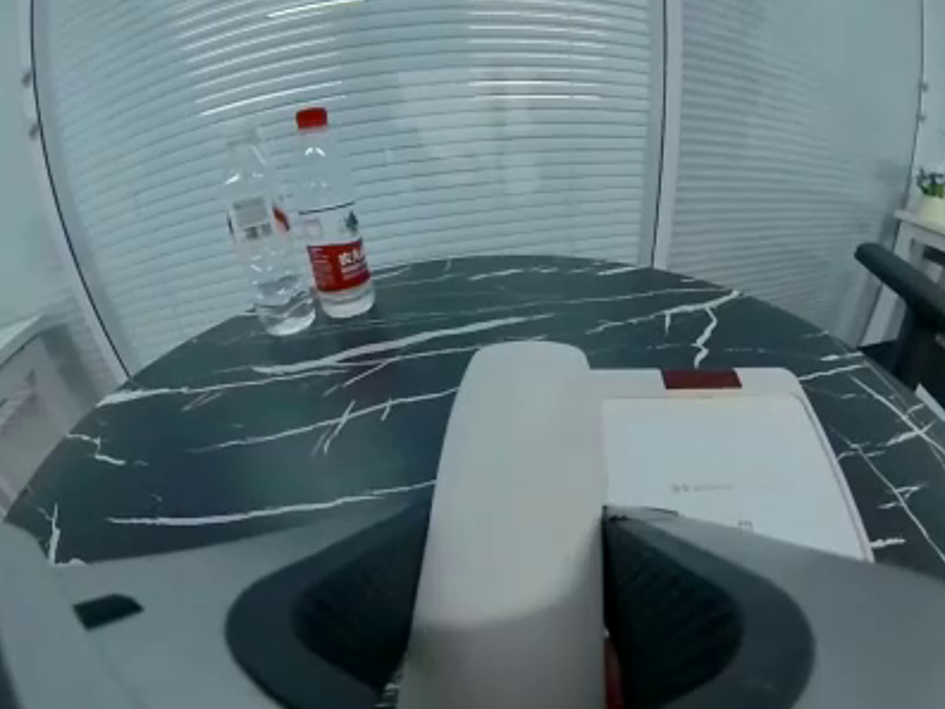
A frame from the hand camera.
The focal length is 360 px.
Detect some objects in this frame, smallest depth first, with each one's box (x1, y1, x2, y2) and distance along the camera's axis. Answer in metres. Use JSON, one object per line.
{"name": "white box", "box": [594, 368, 871, 561], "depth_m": 0.124}
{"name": "clear plastic bottle", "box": [222, 131, 315, 334], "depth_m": 0.302}
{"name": "clear plastic bottle", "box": [296, 107, 375, 317], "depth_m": 0.341}

